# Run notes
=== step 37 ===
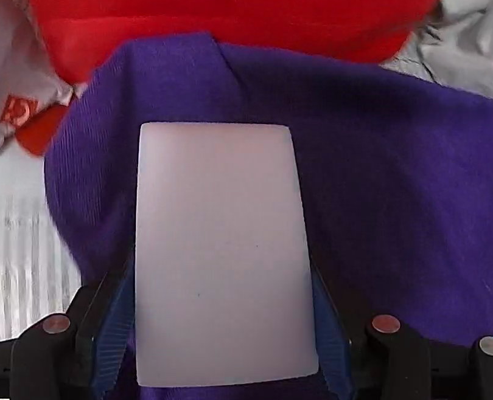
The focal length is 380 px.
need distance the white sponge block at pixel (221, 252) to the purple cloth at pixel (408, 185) 16.0 cm.
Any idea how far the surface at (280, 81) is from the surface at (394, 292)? 13.3 cm.
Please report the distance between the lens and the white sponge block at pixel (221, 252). 10.2 cm.
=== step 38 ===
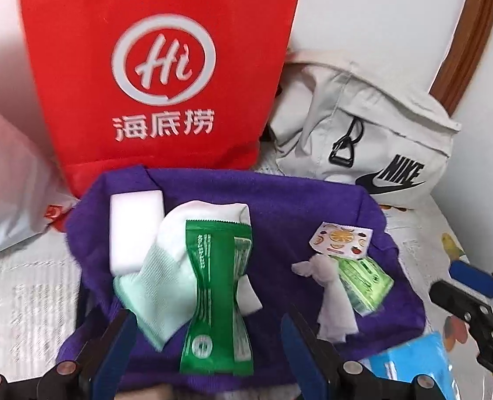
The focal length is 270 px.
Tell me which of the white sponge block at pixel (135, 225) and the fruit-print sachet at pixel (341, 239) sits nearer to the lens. The white sponge block.
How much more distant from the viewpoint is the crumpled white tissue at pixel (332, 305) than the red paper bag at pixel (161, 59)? 3.9 cm.
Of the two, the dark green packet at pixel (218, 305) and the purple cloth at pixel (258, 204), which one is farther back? The purple cloth.
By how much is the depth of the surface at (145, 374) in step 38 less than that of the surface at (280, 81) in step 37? 4.6 cm.
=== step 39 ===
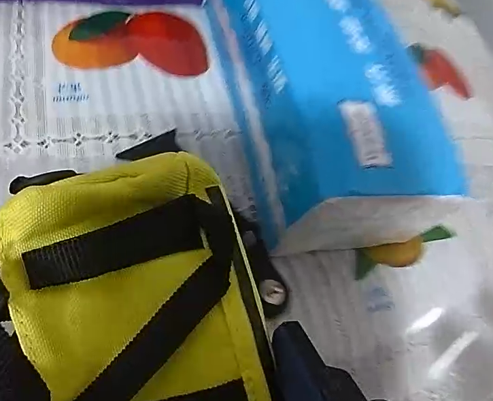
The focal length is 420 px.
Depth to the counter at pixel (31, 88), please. 17.1 cm.
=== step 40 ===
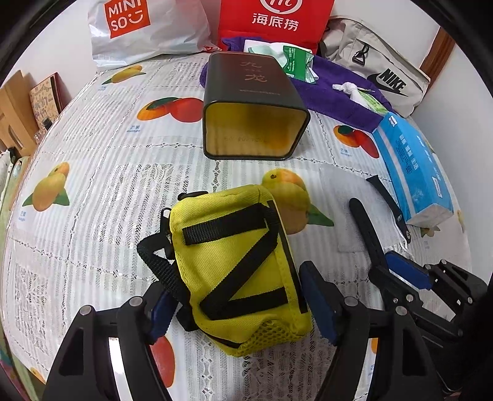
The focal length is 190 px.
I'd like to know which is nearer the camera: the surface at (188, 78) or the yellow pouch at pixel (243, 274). The yellow pouch at pixel (243, 274).
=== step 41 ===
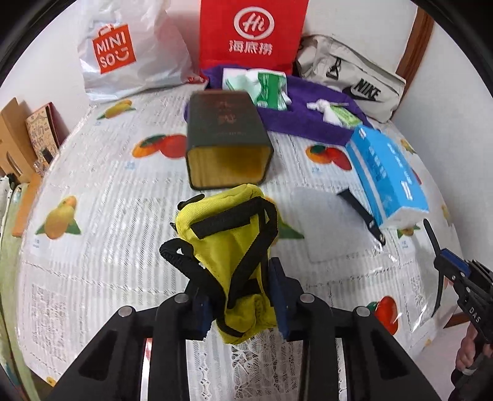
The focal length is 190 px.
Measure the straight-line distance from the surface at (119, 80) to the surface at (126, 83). 1.6 cm.
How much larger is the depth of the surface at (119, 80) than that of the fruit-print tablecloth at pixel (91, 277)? 11.1 cm.
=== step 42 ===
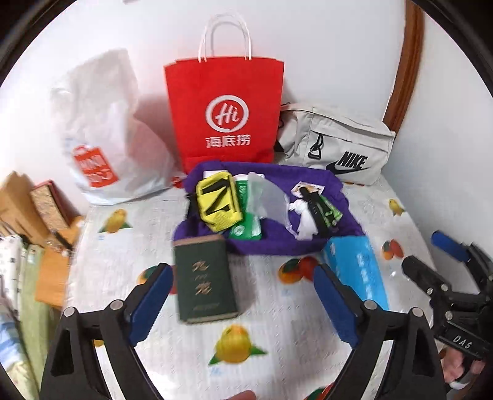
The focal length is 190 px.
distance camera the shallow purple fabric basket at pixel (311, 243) 31.1 cm.
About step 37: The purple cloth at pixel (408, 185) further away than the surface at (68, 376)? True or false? True.
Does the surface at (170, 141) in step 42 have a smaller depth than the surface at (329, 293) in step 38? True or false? False.
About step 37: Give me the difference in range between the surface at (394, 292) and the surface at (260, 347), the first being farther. 9.5 cm.
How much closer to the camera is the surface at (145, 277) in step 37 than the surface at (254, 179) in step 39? 8.9 cm.
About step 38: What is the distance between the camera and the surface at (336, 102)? 28.5 cm.
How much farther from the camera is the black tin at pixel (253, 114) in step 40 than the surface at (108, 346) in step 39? 2.2 cm.
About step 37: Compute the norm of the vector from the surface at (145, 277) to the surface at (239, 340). 3.1 cm.
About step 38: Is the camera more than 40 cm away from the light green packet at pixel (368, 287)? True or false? False.
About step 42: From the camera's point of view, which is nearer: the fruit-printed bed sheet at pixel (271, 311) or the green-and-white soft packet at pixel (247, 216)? The fruit-printed bed sheet.
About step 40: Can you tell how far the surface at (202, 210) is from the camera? 10.9 cm.
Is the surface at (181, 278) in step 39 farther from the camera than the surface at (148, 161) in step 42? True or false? False.
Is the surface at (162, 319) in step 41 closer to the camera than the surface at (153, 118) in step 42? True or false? True.
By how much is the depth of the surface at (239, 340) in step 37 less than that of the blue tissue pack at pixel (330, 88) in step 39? 5.5 cm.
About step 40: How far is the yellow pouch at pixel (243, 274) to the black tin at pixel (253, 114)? 10.6 cm.
